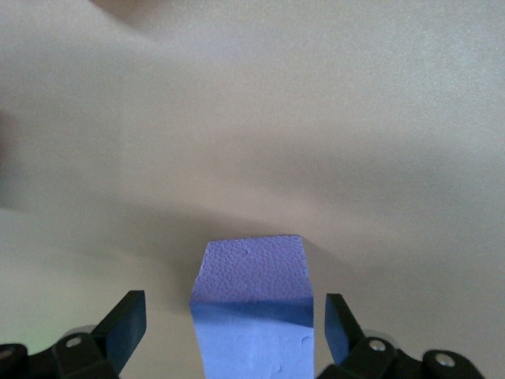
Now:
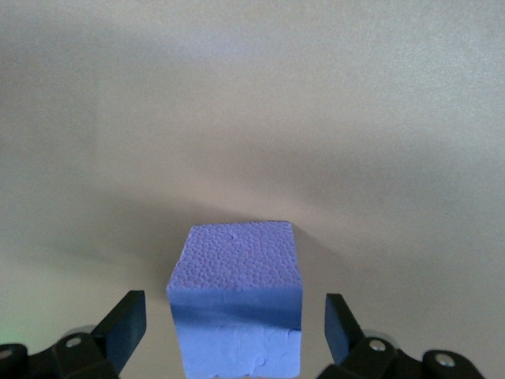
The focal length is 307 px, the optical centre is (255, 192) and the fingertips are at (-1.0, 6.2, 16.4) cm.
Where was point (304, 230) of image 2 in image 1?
[313, 242]
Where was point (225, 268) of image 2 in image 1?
[241, 282]
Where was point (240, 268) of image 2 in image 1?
[255, 281]
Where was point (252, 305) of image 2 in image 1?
[268, 315]
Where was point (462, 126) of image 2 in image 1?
[463, 127]
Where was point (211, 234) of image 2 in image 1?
[227, 250]
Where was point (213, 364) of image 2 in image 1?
[232, 371]
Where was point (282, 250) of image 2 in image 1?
[293, 263]
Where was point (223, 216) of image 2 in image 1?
[237, 231]
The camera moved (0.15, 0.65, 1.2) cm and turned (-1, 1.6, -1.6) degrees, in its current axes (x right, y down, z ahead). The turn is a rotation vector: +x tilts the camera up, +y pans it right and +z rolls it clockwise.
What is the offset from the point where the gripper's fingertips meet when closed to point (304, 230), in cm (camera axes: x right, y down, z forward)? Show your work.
In image 1: (313, 242)
Lens distortion: small
With the camera's turn undone = (313, 242) rotated by (1, -1.6, 1.6) degrees = (303, 238)
Parallax in y = 238 - 230 = 8 px, too small to triangulate
Depth by eye: about 18.5 cm
Right of the camera = (x - centre x) * depth / focal length = (304 - 255) * 18.5 / 307 = 3.0 cm
Down from the camera = (y - centre y) * depth / focal length = (230 - 192) * 18.5 / 307 = 2.3 cm
Offset = (right, down, depth) - fingertips = (3.0, 2.3, 18.5) - (-1.0, 6.2, 16.4) = (4.0, -3.9, 2.1) cm
Between the fingers? no
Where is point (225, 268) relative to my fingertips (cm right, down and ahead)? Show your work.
In image 1: (241, 282)
Lens distortion: small
With the camera's turn undone = (241, 282) rotated by (1, -1.6, 1.6) degrees = (230, 276)
Parallax in y = 276 - 268 = 8 px, too small to triangulate
Depth by eye: about 14.5 cm
Right of the camera = (x - centre x) * depth / focal length = (225 - 255) * 14.5 / 307 = -1.4 cm
Down from the camera = (y - centre y) * depth / focal length = (268 - 192) * 14.5 / 307 = 3.6 cm
Offset = (right, down, depth) - fingertips = (-1.4, 3.6, 14.5) - (-1.0, 6.2, 16.4) = (-0.4, -2.6, -1.9) cm
Between the fingers? no
